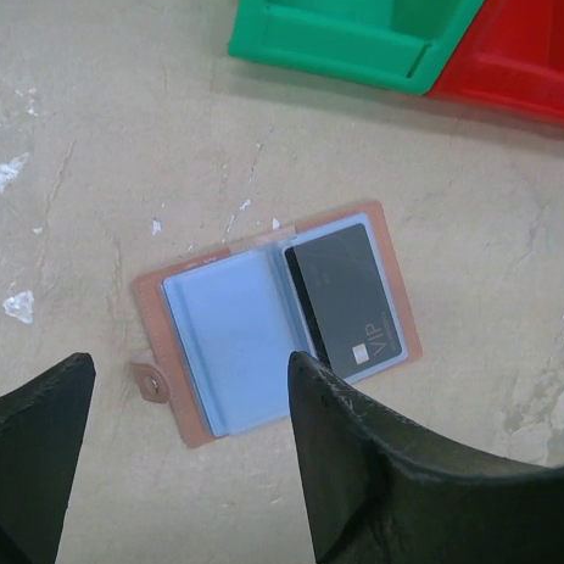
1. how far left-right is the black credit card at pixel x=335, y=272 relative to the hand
right by 3.1 inches
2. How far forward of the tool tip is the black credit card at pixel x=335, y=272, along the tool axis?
4.4 inches
